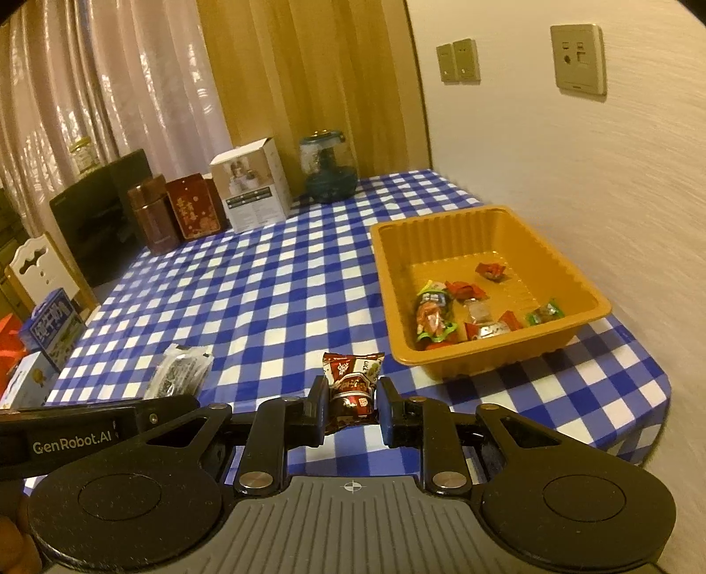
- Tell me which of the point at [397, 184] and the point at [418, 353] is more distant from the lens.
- The point at [397, 184].
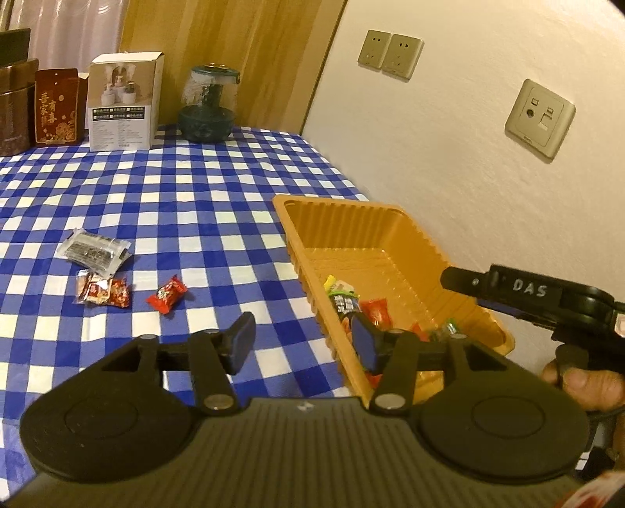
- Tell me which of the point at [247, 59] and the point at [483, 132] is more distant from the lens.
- The point at [247, 59].
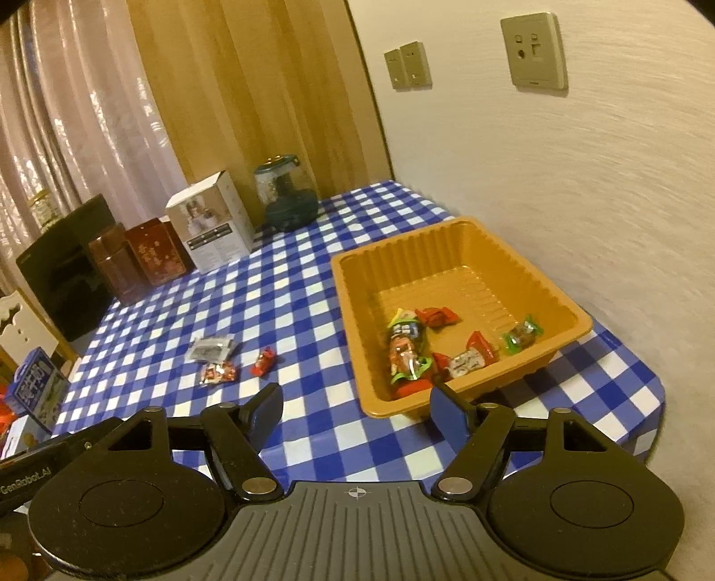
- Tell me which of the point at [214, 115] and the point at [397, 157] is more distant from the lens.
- The point at [397, 157].
